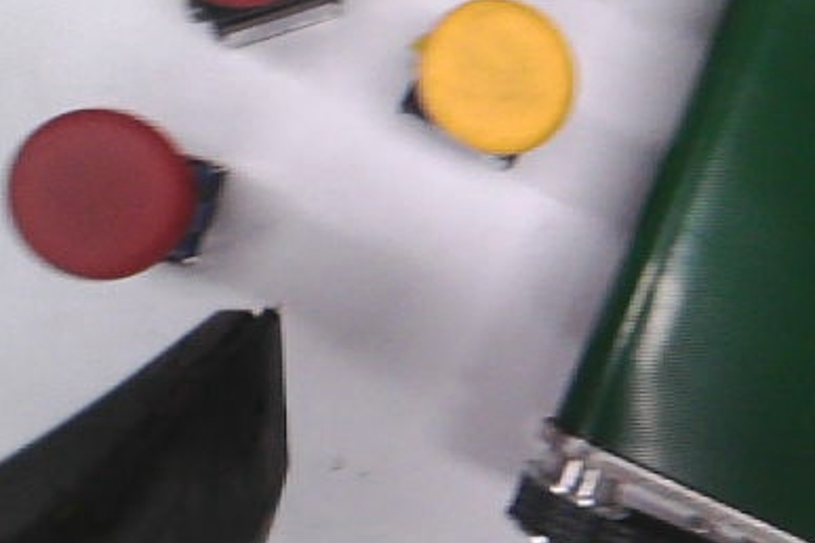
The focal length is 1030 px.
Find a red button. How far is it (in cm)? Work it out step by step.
Location: (100, 182)
Edge pixels: (102, 110), (102, 278)
Size in the image = 278 − 110 = 168 px
Actual size ≈ 3.7 cm
Depth = focal length × actual size / size in the image = 1030 × 3.7 / 168 = 22.7 cm
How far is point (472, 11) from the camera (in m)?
0.246
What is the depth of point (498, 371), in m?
0.313
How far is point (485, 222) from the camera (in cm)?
31.6
